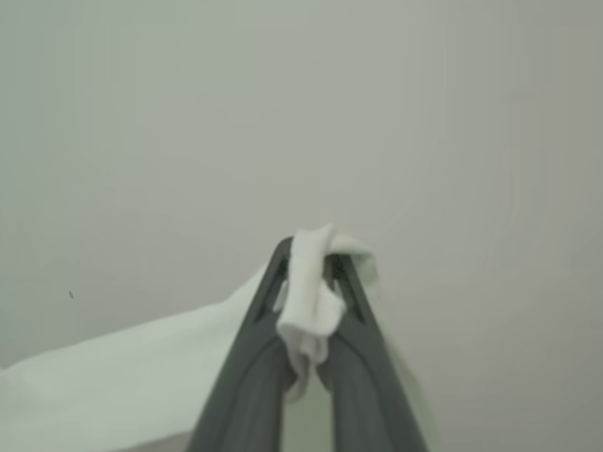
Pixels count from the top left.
In camera coordinates, the spot at (101, 114) has a depth of 375 mm.
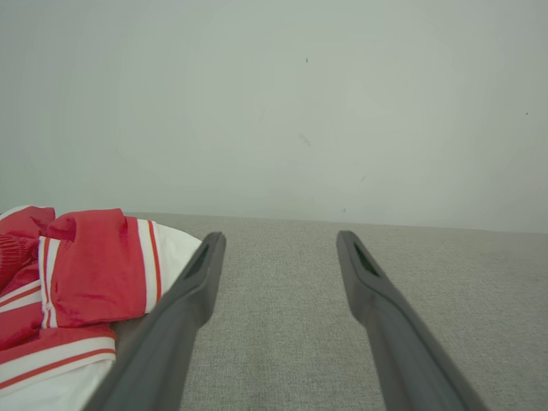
In camera coordinates, the garment at (52, 291) has a depth of 190 mm.
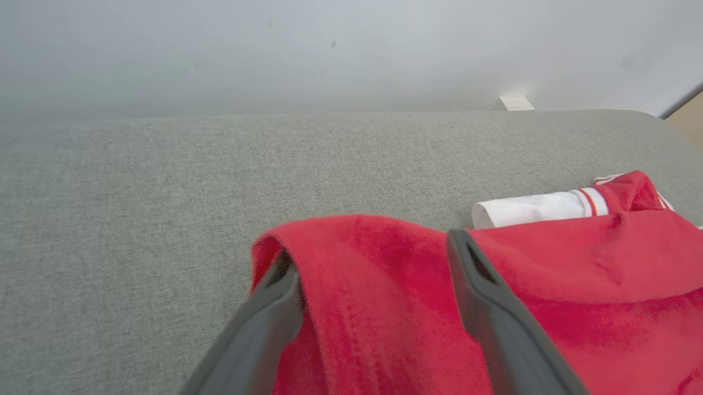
In camera coordinates, the spot at (428, 93) has a depth of 600 mm.
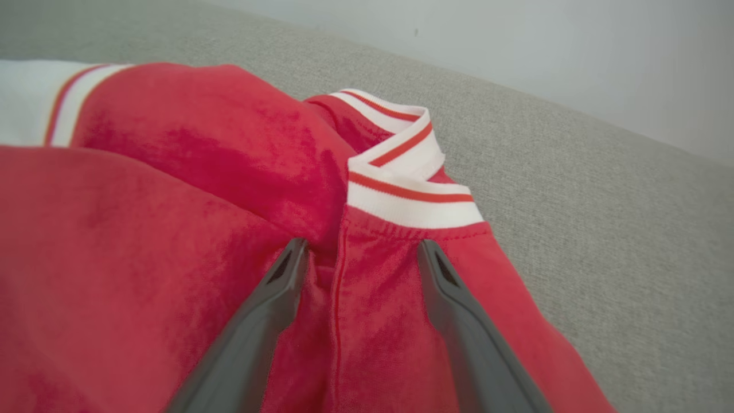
In camera coordinates, the spot at (416, 27) has a depth of 449 mm.
